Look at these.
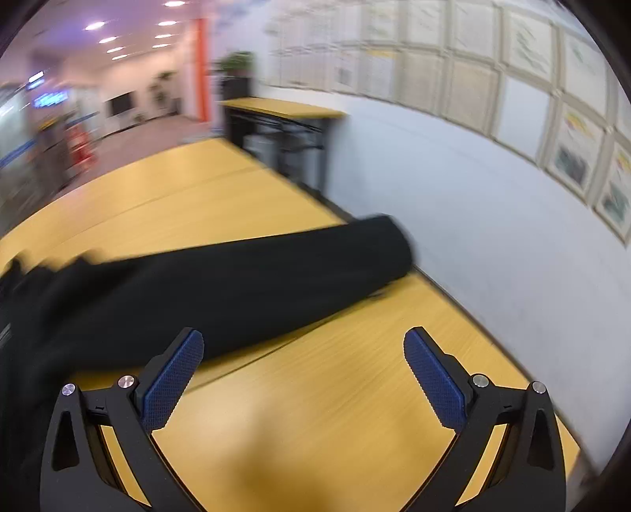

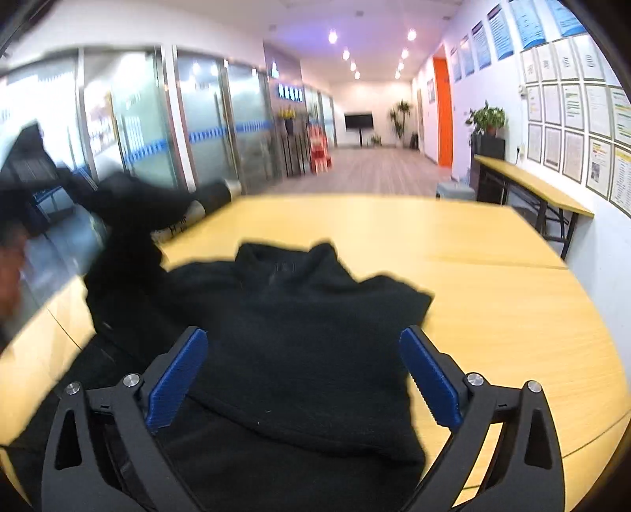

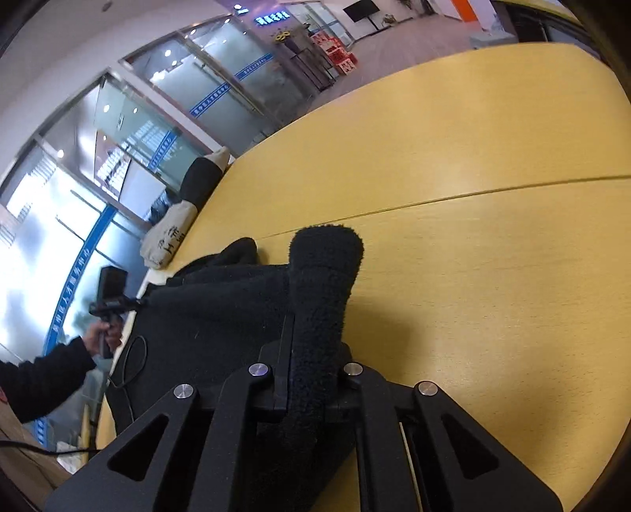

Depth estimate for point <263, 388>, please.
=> 2.9 inches
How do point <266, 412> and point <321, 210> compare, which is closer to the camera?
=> point <266, 412>
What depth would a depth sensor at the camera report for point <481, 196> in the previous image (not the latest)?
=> 68.4 inches
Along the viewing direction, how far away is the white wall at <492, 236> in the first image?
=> 34.0 inches
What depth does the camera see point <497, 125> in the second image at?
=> 57.6 inches
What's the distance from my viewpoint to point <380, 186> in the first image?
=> 52.5 inches
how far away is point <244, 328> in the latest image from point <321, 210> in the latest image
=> 6.3 inches
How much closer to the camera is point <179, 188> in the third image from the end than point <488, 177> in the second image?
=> 44.6 inches
